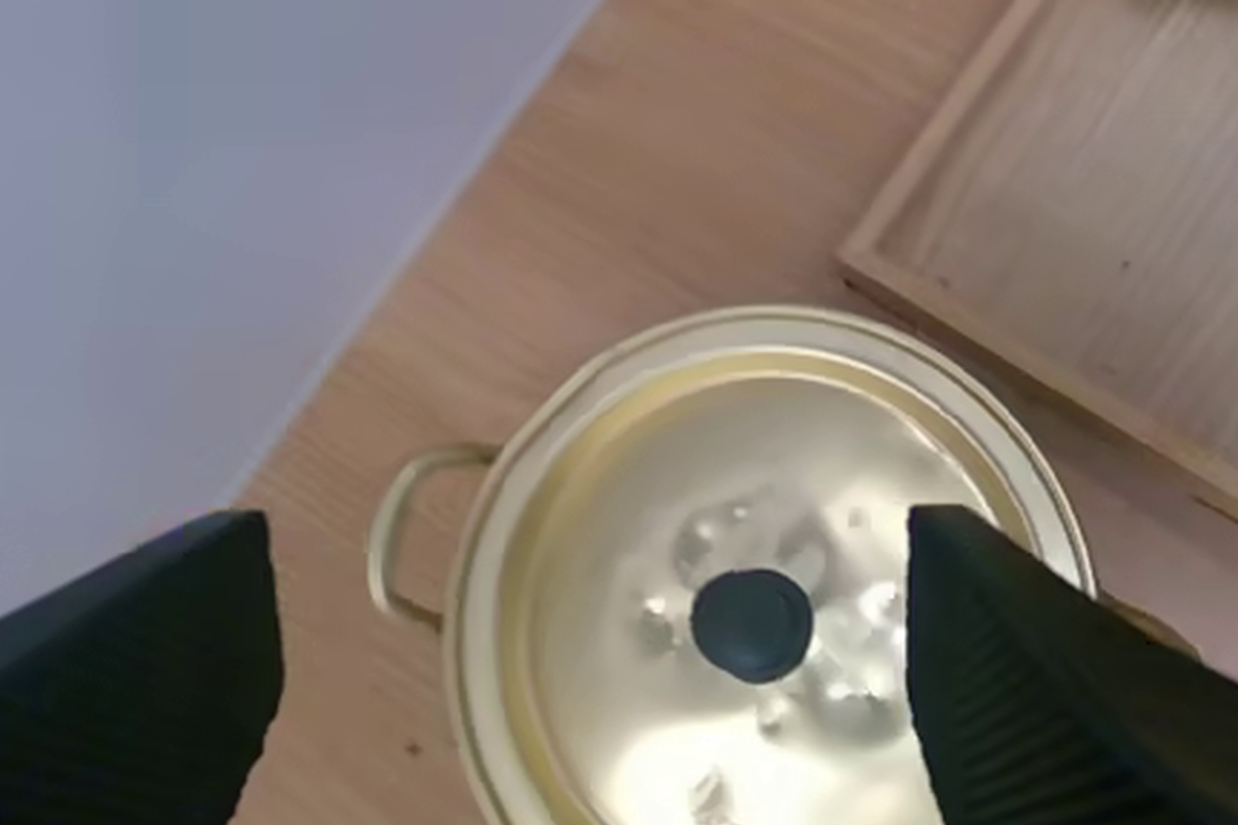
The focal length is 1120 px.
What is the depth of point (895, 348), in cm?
32.0
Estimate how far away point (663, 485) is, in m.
0.327
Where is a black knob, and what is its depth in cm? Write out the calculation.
Pixel: (755, 614)
Opposite edges: (692, 627), (812, 627)
Size in the image = 812 − 692 = 120 px
Physical size ≈ 3.1 cm
Depth = focal length × physical size ÷ size in the image = 1120 × 3.1 ÷ 120 = 28.9 cm
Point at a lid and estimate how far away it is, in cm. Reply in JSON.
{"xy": [677, 651], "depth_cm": 30.6}
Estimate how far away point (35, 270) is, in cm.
29.2
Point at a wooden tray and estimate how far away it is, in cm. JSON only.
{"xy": [1193, 204], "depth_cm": 37.3}
